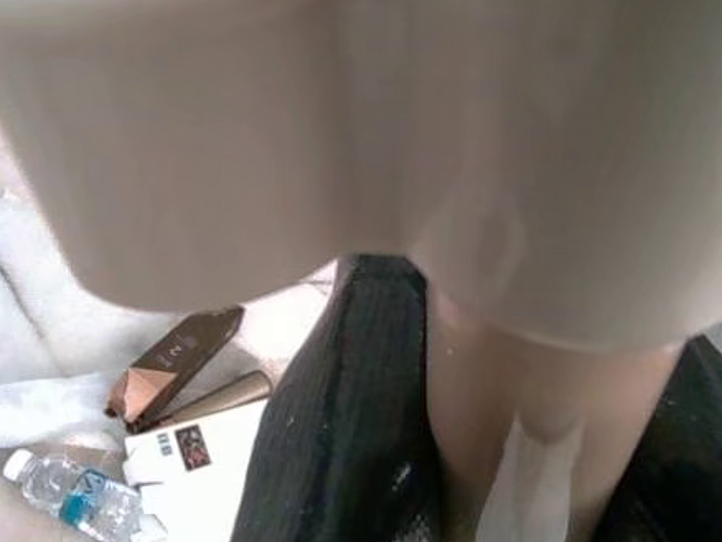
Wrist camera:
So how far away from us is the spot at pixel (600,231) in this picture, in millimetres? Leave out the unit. 59
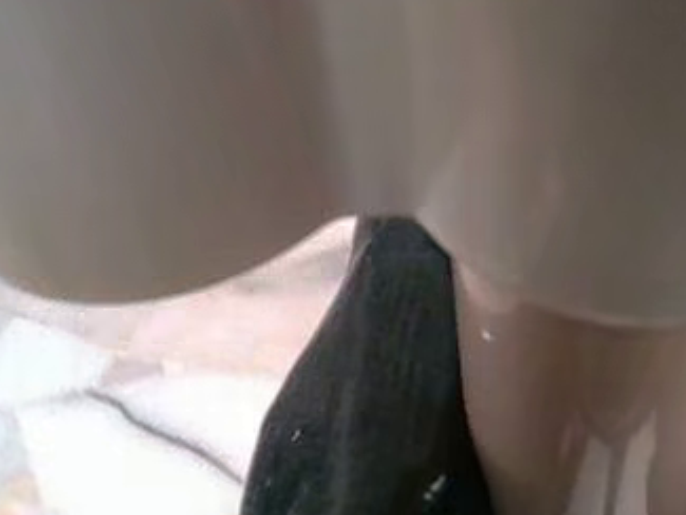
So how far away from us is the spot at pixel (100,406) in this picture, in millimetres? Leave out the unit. 992
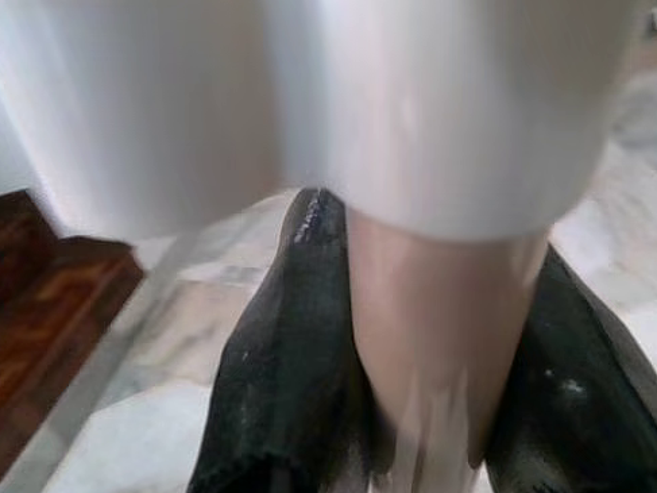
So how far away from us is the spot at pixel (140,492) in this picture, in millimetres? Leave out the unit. 1020
